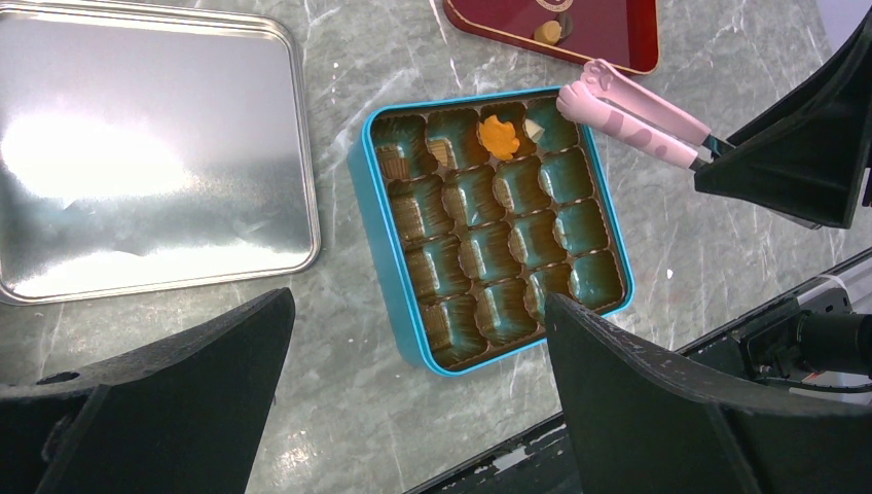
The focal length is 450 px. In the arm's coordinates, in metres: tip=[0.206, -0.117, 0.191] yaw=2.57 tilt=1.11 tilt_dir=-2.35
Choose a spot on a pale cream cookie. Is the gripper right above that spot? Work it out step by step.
Pale cream cookie: pixel (535, 130)
Where the gripper would land: (327, 316)
Offset right in the picture ≈ 0.153 m
Offset up in the picture ≈ 0.153 m
Picture right, in the arm's axes = (cos(yaw), sin(yaw)) = (cos(2.57), sin(2.57)) = (-0.841, 0.541)
Picture up, in the arm's axes = (-sin(yaw), cos(yaw)) = (-0.541, -0.841)
Move = offset right * picture right + offset up * picture up = 0.153 * (-0.841, 0.541) + 0.153 * (-0.541, -0.841) = (-0.211, -0.046) m
Goal = tip + move = (0.206, -0.117) + (-0.211, -0.046) = (-0.005, -0.163) m
Distance to move = sqrt((-0.211)^2 + (-0.046)^2) = 0.216 m
Lined up (within 0.02 m)? 0.216 >= 0.02, so no
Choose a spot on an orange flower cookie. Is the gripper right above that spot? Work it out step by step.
Orange flower cookie: pixel (499, 137)
Where the gripper would land: (327, 316)
Offset right in the picture ≈ 0.118 m
Offset up in the picture ≈ 0.140 m
Picture right, in the arm's axes = (cos(yaw), sin(yaw)) = (cos(2.57), sin(2.57)) = (-0.841, 0.541)
Picture up, in the arm's axes = (-sin(yaw), cos(yaw)) = (-0.541, -0.841)
Move = offset right * picture right + offset up * picture up = 0.118 * (-0.841, 0.541) + 0.140 * (-0.541, -0.841) = (-0.175, -0.054) m
Goal = tip + move = (0.206, -0.117) + (-0.175, -0.054) = (0.031, -0.171) m
Distance to move = sqrt((-0.175)^2 + (-0.054)^2) = 0.183 m
Lined up (within 0.02 m)? 0.183 >= 0.02, so no
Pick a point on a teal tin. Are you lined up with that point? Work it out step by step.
Teal tin: pixel (387, 258)
Where the gripper would land: (327, 316)
Offset right in the picture ≈ 0.032 m
Offset up in the picture ≈ 0.039 m
Picture right, in the arm's axes = (cos(yaw), sin(yaw)) = (cos(2.57), sin(2.57)) = (-0.841, 0.541)
Picture up, in the arm's axes = (-sin(yaw), cos(yaw)) = (-0.541, -0.841)
Move = offset right * picture right + offset up * picture up = 0.032 * (-0.841, 0.541) + 0.039 * (-0.541, -0.841) = (-0.048, -0.015) m
Goal = tip + move = (0.206, -0.117) + (-0.048, -0.015) = (0.158, -0.132) m
Distance to move = sqrt((-0.048)^2 + (-0.015)^2) = 0.050 m
Lined up (within 0.02 m)? 0.050 >= 0.02, so no
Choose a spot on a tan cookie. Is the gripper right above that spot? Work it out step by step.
Tan cookie: pixel (552, 31)
Where the gripper would land: (327, 316)
Offset right in the picture ≈ 0.186 m
Offset up in the picture ≈ 0.262 m
Picture right, in the arm's axes = (cos(yaw), sin(yaw)) = (cos(2.57), sin(2.57)) = (-0.841, 0.541)
Picture up, in the arm's axes = (-sin(yaw), cos(yaw)) = (-0.541, -0.841)
Move = offset right * picture right + offset up * picture up = 0.186 * (-0.841, 0.541) + 0.262 * (-0.541, -0.841) = (-0.298, -0.120) m
Goal = tip + move = (0.206, -0.117) + (-0.298, -0.120) = (-0.092, -0.237) m
Distance to move = sqrt((-0.298)^2 + (-0.120)^2) = 0.321 m
Lined up (within 0.02 m)? 0.321 >= 0.02, so no
